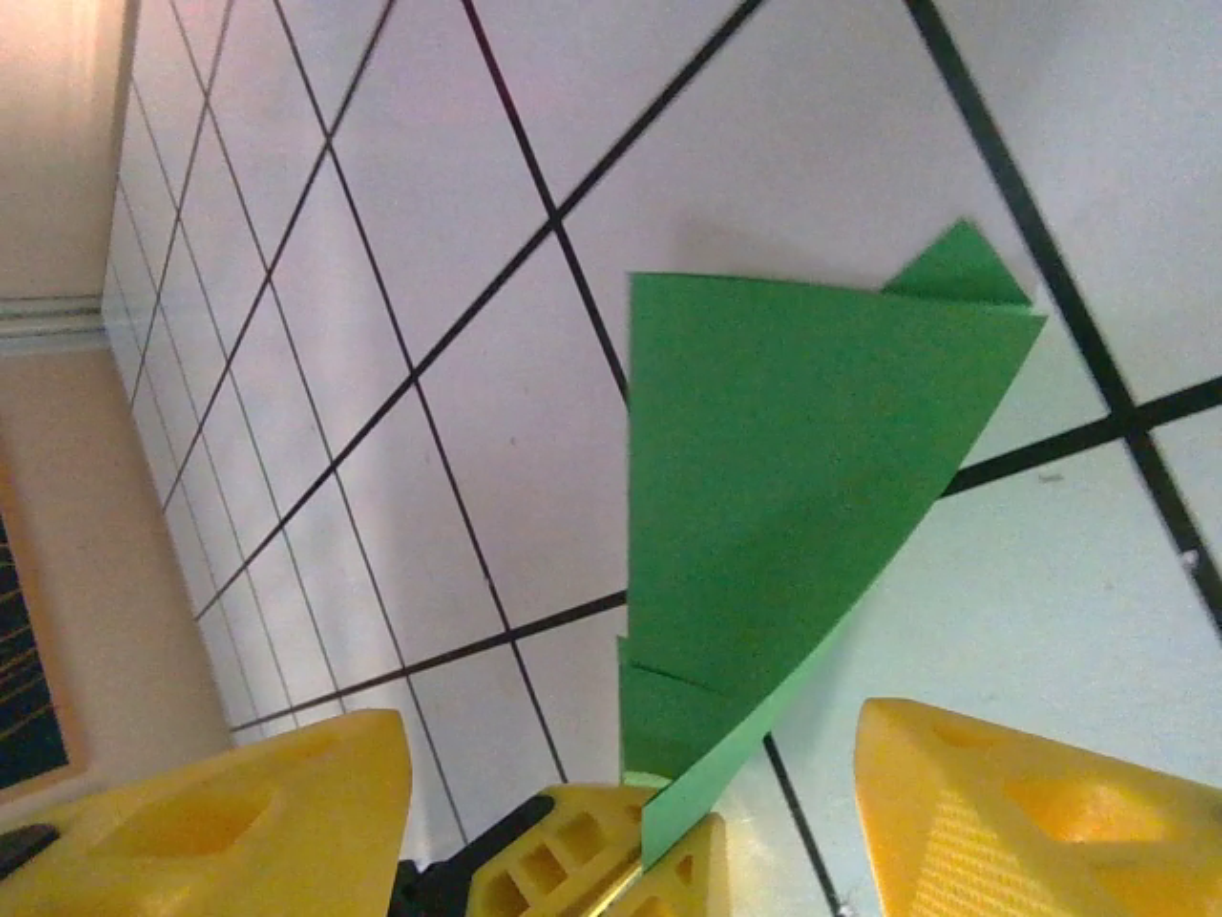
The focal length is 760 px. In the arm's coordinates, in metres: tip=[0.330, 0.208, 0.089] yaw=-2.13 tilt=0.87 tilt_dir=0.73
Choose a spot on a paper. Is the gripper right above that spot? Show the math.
Paper: at (808, 415)
Spot straight below the gripper: (934, 573)
Error right in the image ~ -0.029 m
Error up in the image ~ 0.027 m
Image right, in the arm's axes = (cos(yaw), sin(yaw)) = (cos(-2.13), sin(-2.13)) = (-0.531, -0.848)
Image up, in the arm's axes = (-sin(yaw), cos(yaw)) = (0.848, -0.531)
Move = error right * image right + error up * image up = -0.029 * (-0.531, -0.848) + 0.027 * (0.848, -0.531) = (0.038, 0.010) m
Target = tip + move = (0.330, 0.208) + (0.038, 0.010) = (0.368, 0.218) m
Length of the move = sqrt(0.038**2 + 0.010**2) = 0.039 m
Lined up (within 0.02 m)? 0.039 >= 0.02, so no
